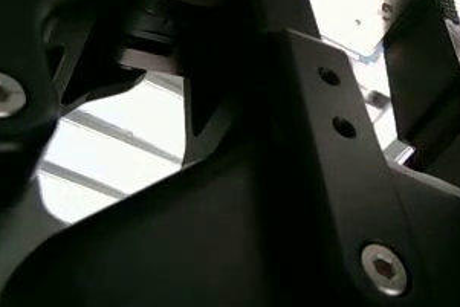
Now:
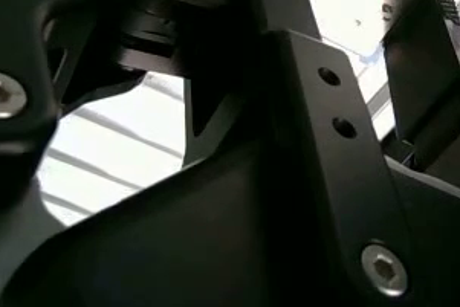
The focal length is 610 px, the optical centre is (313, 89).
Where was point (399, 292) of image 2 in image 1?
on the gripper
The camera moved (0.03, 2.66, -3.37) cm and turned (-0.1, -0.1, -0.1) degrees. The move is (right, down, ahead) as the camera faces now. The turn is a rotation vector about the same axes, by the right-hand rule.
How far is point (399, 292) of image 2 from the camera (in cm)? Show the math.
Match in image 1: it moves with the camera, so can't triangulate
Estimated depth ≈ 6.6 cm
